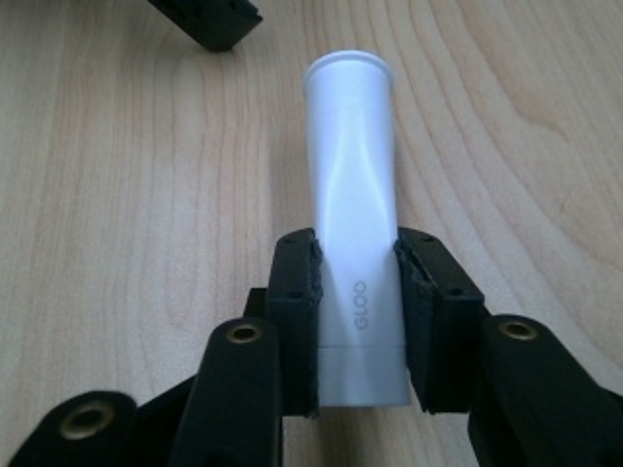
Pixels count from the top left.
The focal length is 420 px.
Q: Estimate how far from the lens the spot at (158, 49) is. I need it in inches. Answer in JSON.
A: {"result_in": 6.4}
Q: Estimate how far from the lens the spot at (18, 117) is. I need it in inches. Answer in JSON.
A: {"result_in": 5.8}
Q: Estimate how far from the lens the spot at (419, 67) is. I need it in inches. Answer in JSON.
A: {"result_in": 6.2}
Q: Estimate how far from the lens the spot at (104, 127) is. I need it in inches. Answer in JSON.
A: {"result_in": 5.8}
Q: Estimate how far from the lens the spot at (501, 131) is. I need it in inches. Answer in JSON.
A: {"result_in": 5.7}
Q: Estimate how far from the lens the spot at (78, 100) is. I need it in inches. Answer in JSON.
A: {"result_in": 6.0}
